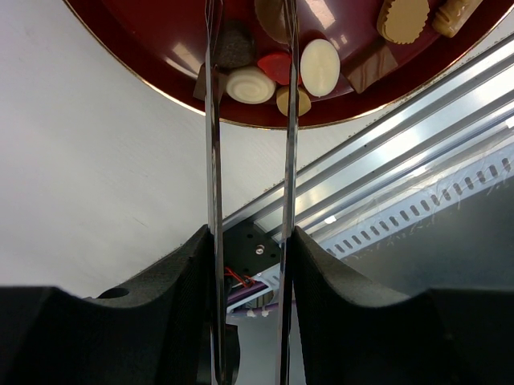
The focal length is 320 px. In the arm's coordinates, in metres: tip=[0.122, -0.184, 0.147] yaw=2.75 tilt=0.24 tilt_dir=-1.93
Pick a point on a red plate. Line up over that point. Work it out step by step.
Red plate: pixel (156, 36)
Where the gripper would land: (253, 130)
Error right in the image ≈ -0.068 m
Error up in the image ≈ 0.062 m
Image right, in the arm's axes = (cos(yaw), sin(yaw)) = (cos(2.75), sin(2.75)) = (-0.924, 0.382)
Image up, in the arm's axes = (-sin(yaw), cos(yaw)) = (-0.382, -0.924)
Move = error right * image right + error up * image up = -0.068 * (-0.924, 0.382) + 0.062 * (-0.382, -0.924) = (0.039, -0.083) m
Goal = tip + move = (0.122, -0.184) + (0.039, -0.083) = (0.161, -0.267) m
Distance to move = sqrt(0.039^2 + (-0.083)^2) = 0.092 m
Already lined up (within 0.02 m)? 0.092 >= 0.02, so no
